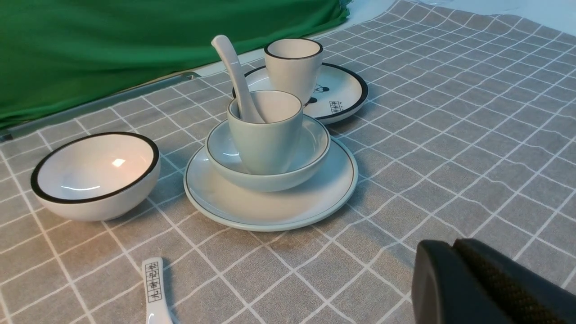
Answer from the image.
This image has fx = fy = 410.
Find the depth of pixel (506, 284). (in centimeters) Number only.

9.1

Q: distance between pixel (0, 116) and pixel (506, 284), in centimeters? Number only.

62.0

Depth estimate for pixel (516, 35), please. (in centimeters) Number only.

79.6

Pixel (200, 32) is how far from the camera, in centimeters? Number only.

67.8

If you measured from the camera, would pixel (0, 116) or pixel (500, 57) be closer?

pixel (0, 116)

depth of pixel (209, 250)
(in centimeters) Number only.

36.0

